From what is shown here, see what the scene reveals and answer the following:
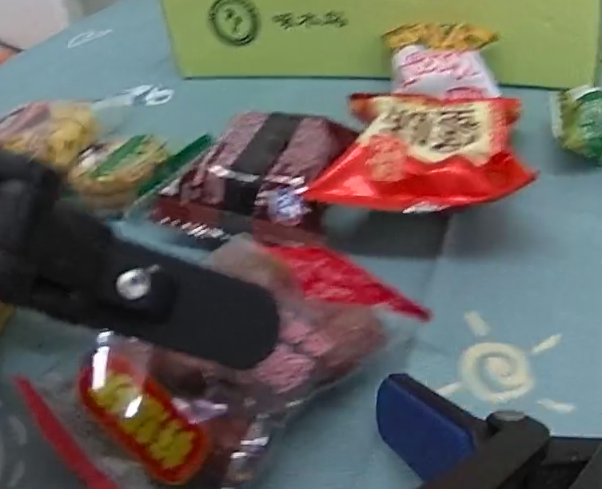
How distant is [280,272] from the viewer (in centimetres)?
17.0

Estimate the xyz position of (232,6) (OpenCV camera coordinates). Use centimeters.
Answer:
(-4.0, -15.1, 35.7)

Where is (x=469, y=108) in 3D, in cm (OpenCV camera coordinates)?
(7.3, -5.7, 24.2)

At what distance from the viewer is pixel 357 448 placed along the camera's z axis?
6.23 inches

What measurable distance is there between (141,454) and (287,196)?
11.8cm

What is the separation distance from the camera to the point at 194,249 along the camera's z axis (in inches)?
9.43

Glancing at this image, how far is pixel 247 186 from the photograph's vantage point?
229mm

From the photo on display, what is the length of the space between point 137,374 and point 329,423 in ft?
0.189

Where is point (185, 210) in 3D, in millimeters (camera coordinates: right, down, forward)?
(-45, -13, 232)

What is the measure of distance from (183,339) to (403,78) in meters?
0.216

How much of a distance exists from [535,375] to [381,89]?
8.62 inches

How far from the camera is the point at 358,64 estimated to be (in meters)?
0.352

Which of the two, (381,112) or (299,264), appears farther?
(381,112)

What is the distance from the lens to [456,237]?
0.739ft

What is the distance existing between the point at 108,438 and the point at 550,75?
297mm

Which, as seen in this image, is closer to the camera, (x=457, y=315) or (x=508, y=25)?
(x=457, y=315)

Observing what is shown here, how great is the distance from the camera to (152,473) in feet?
0.448

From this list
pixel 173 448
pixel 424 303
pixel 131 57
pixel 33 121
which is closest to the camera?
pixel 173 448

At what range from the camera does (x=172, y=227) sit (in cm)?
23.4

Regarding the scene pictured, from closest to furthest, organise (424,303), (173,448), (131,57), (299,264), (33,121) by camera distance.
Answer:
(173,448), (299,264), (424,303), (33,121), (131,57)

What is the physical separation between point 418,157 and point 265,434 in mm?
114

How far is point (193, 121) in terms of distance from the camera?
34.3 centimetres

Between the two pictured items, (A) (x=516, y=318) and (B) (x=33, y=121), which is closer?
(A) (x=516, y=318)
